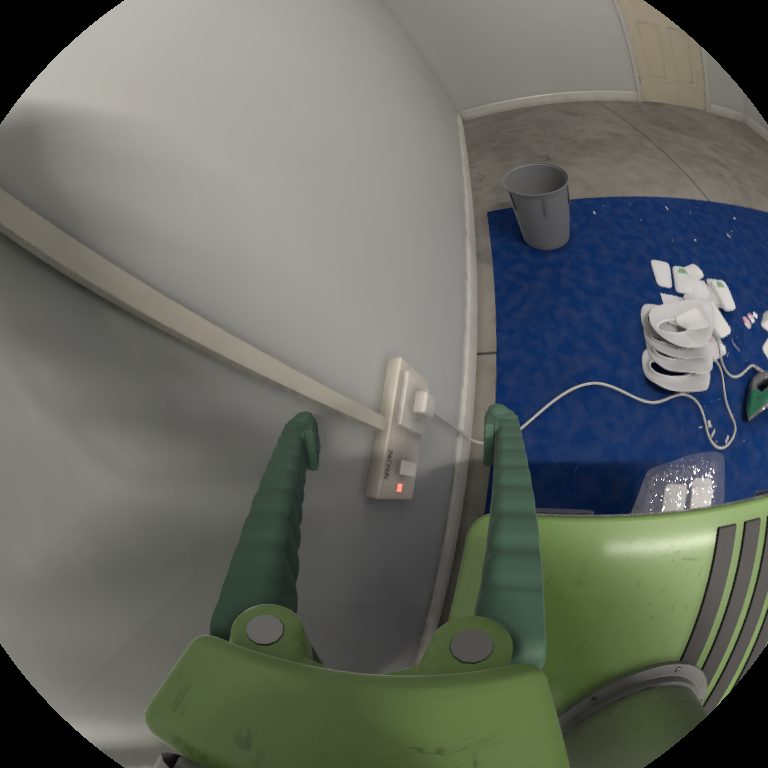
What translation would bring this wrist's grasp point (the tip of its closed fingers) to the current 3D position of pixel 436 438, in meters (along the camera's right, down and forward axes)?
(0.100, 0.078, 0.360)

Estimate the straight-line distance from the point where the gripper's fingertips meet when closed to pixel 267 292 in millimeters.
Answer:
184

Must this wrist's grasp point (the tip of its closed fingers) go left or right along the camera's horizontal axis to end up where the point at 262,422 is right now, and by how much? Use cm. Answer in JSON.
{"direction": "left", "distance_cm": 12.7}

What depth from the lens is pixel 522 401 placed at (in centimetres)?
73.5

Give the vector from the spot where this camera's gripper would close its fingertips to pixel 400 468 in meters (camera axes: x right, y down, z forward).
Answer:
(0.010, 0.082, 0.159)

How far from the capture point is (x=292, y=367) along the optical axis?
0.276 metres

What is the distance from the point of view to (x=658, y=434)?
47.7 centimetres

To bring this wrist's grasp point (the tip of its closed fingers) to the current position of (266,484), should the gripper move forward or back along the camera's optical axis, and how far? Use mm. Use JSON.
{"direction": "back", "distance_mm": 109}

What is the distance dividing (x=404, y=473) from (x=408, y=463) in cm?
1.7

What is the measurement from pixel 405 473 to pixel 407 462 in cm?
1.7

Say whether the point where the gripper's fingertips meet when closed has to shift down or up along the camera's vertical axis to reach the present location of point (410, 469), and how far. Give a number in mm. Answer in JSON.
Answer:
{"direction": "down", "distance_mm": 89}

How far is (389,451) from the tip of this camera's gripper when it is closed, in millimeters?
160

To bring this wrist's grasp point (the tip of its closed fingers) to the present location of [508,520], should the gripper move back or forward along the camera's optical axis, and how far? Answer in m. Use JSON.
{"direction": "back", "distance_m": 0.146}

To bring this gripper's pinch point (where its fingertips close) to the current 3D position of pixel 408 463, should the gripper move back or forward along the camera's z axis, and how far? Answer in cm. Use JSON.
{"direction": "forward", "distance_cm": 17.3}

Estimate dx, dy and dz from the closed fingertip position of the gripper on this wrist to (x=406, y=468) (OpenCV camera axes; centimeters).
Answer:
(1.9, 8.5, 16.8)

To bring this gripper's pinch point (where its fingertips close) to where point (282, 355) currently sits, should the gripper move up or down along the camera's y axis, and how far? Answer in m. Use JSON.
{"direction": "up", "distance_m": 0.068}

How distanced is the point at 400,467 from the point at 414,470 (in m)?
0.035

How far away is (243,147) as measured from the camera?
0.655 feet

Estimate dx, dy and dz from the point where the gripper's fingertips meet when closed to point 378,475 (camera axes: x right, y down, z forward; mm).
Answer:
(-21, 84, 134)

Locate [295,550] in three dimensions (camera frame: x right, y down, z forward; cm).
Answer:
(-3.6, 6.8, 9.6)
